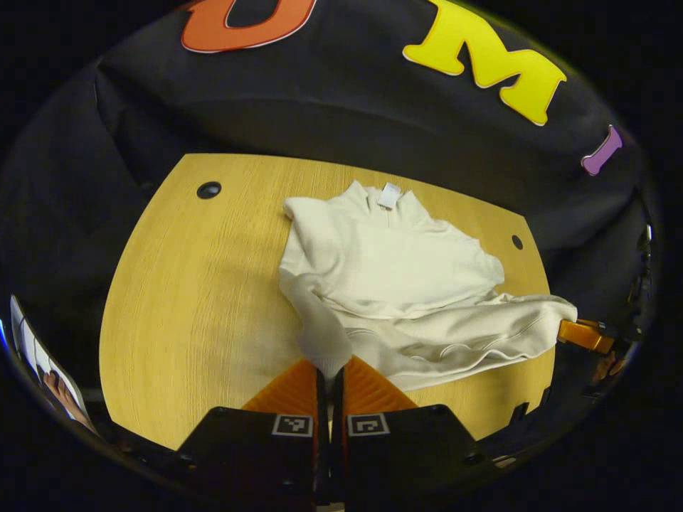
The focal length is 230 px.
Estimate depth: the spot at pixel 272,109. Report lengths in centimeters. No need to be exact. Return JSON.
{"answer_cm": 29}
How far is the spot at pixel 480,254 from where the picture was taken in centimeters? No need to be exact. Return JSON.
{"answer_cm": 30}
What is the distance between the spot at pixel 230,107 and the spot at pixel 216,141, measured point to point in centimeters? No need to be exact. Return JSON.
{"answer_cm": 9}
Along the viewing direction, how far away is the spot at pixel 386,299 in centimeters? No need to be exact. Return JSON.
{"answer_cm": 24}
